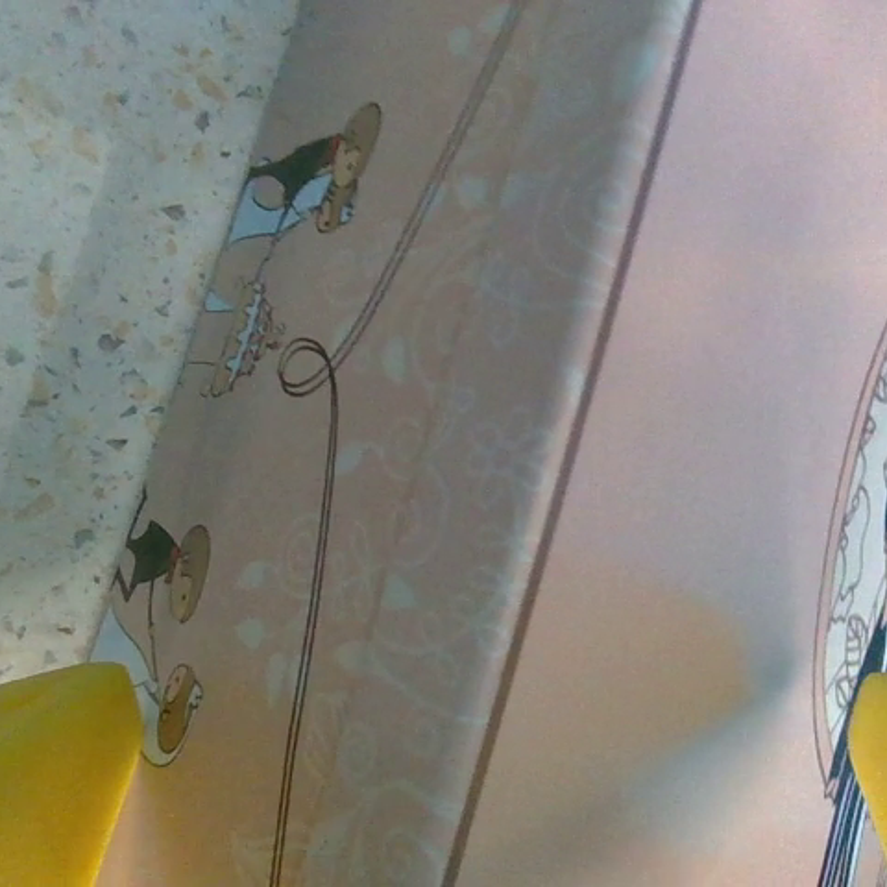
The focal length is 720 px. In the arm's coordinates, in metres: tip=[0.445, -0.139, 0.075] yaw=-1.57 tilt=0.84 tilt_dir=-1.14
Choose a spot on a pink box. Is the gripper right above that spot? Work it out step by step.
Pink box: at (564, 379)
Where the gripper would land: (493, 706)
Error right in the picture ≈ -0.013 m, after correcting for the viewing angle (in raw pixels, the point is right of the landing spot)
Error up in the picture ≈ 0.044 m
Picture right, in the arm's axes = (cos(yaw), sin(yaw)) = (cos(-1.57), sin(-1.57)) = (0.001, -1.000)
Picture up, in the arm's axes = (-sin(yaw), cos(yaw)) = (1.000, 0.001)
Move = error right × picture right + error up × picture up = -0.013 × (0.001, -1.000) + 0.044 × (1.000, 0.001) = (0.044, 0.013) m
Target = tip + move = (0.445, -0.139) + (0.044, 0.013) = (0.489, -0.126) m
Length of the move = √(0.044² + 0.013²) = 0.046 m
Lined up (within 0.02 m)? 0.046 ≥ 0.02, so no
